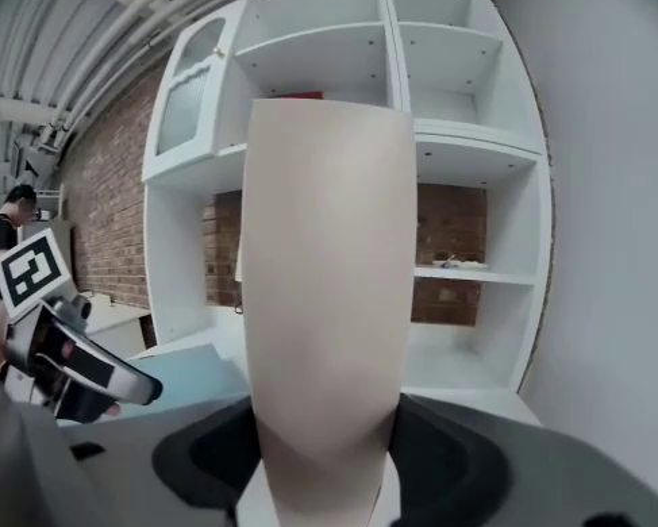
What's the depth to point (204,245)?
32 inches.
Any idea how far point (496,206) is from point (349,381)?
24 inches.
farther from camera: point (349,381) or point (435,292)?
Point (435,292).
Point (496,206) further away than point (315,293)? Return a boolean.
True
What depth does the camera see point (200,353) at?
15 inches.
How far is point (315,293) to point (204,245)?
37 inches.
